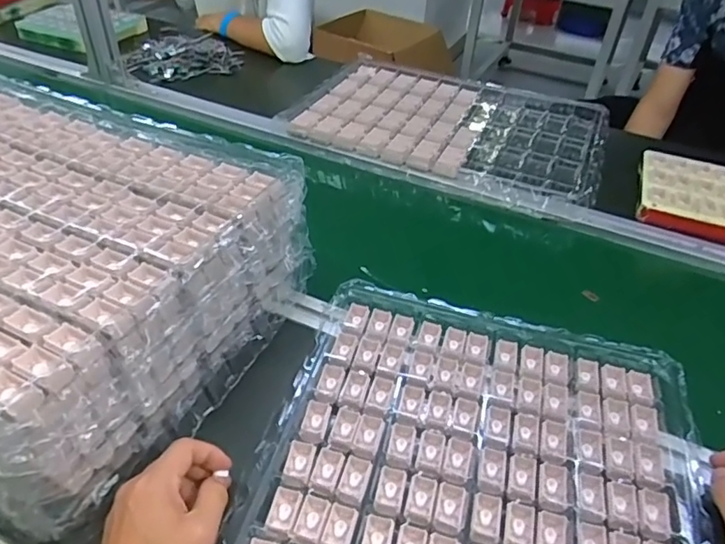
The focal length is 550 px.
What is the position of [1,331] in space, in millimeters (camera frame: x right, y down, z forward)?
(-259, 42, 395)

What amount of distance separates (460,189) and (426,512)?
1.636 feet

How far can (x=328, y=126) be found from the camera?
0.891m

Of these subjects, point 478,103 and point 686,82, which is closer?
point 478,103

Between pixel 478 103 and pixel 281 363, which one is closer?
pixel 281 363

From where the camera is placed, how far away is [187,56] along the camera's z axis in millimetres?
1106

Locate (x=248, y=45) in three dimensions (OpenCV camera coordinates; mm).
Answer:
(-248, -490, 1190)

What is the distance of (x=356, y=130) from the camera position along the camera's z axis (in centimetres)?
89.7

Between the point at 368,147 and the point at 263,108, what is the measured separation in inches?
16.11

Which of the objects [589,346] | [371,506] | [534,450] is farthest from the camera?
[589,346]

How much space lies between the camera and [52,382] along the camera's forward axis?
36.2 centimetres

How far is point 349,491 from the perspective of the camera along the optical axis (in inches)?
17.69

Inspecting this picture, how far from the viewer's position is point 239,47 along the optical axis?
1.200 metres

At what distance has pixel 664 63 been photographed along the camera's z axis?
3.932ft

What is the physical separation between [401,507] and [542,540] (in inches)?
4.40

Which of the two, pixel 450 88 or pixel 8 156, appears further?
pixel 450 88

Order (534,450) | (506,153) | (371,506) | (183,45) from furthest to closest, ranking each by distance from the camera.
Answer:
(183,45) → (506,153) → (534,450) → (371,506)

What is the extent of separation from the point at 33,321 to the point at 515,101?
0.903 m

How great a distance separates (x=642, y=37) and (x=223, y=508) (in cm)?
277.0

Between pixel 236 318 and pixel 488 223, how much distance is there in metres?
0.418

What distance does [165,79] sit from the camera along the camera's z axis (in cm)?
106.3

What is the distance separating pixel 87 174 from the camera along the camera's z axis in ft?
1.838

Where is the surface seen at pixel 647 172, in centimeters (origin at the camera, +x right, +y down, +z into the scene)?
(43.6, -15.2, 84.0)
